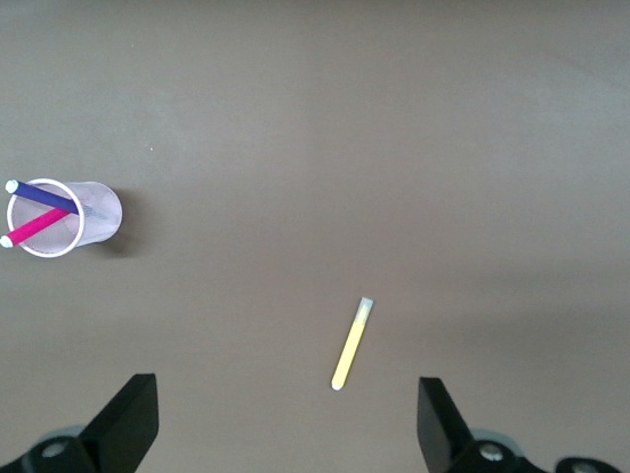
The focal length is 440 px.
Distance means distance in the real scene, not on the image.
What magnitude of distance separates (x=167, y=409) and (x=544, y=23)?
2.374 feet

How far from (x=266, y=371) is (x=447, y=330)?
0.839 feet

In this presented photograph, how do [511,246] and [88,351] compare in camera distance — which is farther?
[88,351]

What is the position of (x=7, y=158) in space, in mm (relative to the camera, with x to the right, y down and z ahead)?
(-421, -107, 602)

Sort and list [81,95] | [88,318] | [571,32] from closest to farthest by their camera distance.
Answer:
[571,32], [81,95], [88,318]

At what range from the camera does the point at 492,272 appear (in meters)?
0.585

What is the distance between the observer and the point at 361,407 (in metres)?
0.619

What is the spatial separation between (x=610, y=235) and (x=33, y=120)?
2.572ft

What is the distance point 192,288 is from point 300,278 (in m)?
0.150

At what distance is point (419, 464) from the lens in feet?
2.050

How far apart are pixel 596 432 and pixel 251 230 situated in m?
0.549

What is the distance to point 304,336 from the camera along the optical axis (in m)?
0.610

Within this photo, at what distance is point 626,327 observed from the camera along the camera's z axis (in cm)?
58.3

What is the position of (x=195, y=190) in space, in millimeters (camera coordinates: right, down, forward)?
(-160, -62, 594)

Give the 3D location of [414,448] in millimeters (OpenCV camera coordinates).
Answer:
(140, 297, 622)

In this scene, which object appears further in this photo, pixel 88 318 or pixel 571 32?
pixel 88 318

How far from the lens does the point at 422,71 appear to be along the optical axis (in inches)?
21.94

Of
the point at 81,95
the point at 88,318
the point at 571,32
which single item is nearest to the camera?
the point at 571,32

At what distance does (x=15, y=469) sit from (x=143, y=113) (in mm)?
548

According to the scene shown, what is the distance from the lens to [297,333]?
0.610m

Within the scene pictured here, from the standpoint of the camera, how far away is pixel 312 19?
0.557m

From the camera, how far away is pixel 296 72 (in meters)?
0.567

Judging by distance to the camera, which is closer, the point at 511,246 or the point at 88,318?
the point at 511,246
